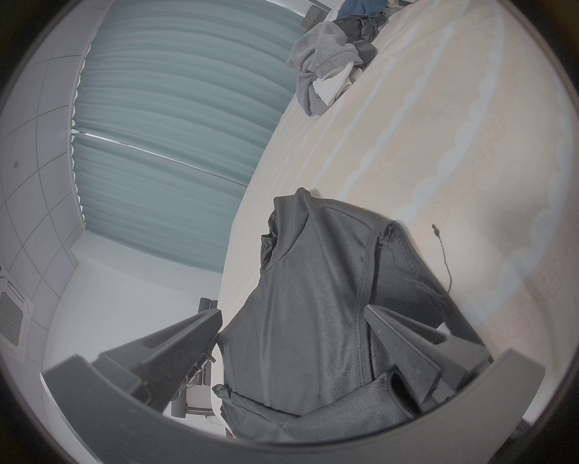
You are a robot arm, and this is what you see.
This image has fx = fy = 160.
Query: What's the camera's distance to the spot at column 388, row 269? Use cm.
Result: 9.9 centimetres.
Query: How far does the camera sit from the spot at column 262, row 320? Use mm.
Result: The camera is 249 millimetres from the spot at column 262, row 320.
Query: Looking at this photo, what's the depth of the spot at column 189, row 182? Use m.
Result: The spot at column 189, row 182 sits about 1.449 metres away.
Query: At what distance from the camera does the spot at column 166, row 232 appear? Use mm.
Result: 1733 millimetres.
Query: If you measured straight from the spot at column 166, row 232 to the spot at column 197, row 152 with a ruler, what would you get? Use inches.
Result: Around 45.6 inches.
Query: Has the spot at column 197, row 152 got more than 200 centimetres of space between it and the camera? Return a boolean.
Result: false
